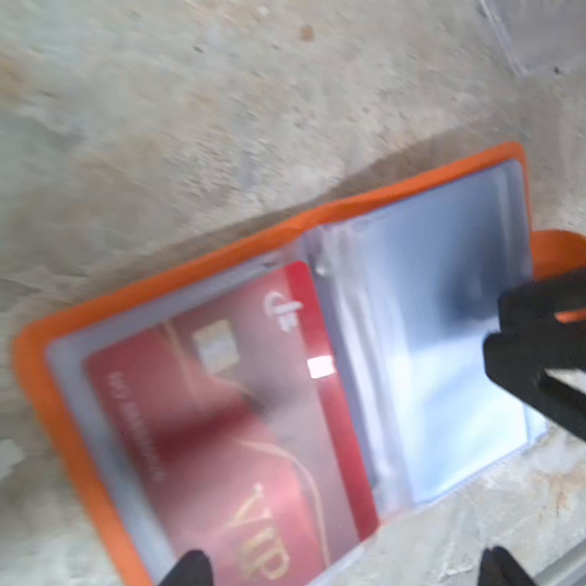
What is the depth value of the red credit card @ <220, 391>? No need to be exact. 0.12 m, roughly.
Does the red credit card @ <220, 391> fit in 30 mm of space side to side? no
